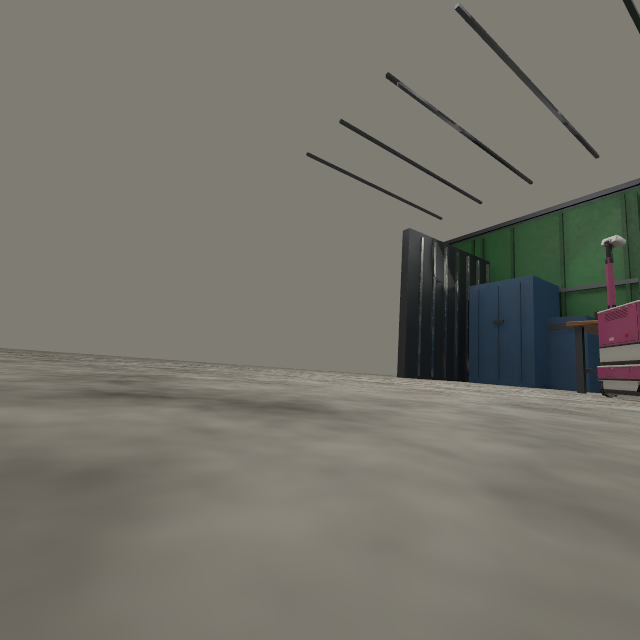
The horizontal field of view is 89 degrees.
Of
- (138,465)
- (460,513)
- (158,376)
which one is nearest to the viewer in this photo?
(460,513)

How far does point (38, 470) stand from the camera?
0.561 ft

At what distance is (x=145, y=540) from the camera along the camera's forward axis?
0.114 metres

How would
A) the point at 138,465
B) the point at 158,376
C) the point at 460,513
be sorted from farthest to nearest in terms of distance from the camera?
the point at 158,376 > the point at 138,465 > the point at 460,513

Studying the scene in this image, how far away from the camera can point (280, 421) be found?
373mm

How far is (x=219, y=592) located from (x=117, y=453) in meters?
0.157

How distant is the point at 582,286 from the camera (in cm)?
551.2

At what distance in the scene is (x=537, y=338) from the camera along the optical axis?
5167mm

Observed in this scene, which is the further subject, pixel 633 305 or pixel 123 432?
pixel 633 305

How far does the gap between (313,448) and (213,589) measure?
0.172m

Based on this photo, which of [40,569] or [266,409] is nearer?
[40,569]

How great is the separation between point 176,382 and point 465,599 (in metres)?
0.842

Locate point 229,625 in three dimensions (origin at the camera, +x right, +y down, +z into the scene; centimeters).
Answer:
(-2.2, 7.5, 8.0)

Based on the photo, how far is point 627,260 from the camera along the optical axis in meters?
5.088

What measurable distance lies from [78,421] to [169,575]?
0.264 metres

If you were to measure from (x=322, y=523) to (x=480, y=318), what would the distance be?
645.5 cm

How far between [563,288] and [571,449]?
6.781 m

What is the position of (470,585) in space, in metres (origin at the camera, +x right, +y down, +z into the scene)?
(0.047, 0.084, 0.103)

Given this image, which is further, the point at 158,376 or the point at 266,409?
the point at 158,376

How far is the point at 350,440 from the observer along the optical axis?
0.301 m

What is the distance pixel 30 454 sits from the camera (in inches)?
7.68

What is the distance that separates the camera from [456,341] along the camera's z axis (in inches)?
240.35

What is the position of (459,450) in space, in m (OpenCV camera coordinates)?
(0.126, 0.118, 0.293)
